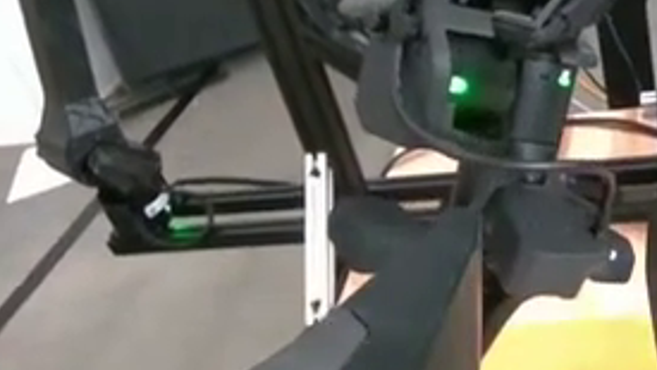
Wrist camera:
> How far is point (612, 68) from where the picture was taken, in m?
0.955 m
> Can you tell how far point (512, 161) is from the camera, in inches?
15.5 in
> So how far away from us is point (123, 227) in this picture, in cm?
88.3 cm
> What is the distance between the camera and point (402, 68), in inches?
15.4 in
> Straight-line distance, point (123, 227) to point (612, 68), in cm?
61.2 cm
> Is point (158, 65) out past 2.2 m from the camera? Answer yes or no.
yes
